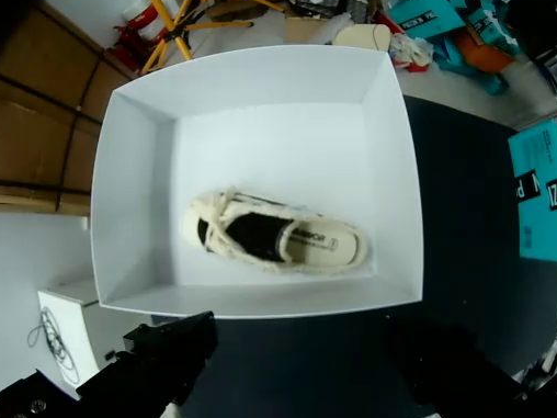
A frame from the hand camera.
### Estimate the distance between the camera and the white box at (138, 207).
0.328 m.

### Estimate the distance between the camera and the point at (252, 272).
0.338 m.

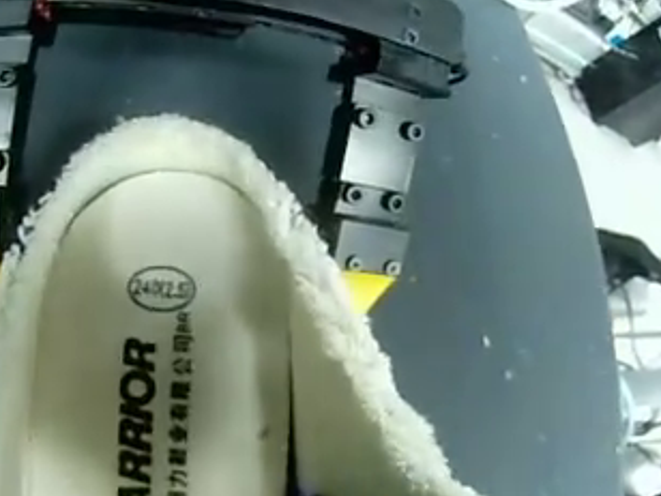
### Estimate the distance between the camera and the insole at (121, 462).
0.095 m.

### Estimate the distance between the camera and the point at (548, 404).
0.182 m.

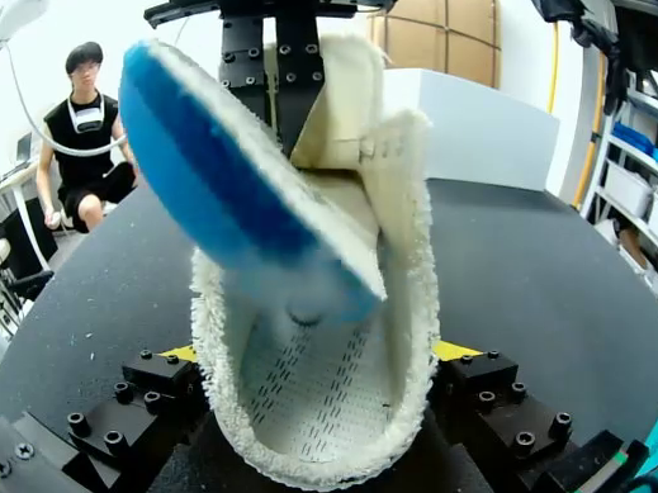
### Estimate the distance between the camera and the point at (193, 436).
0.063 m.

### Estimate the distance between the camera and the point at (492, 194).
0.312 m.

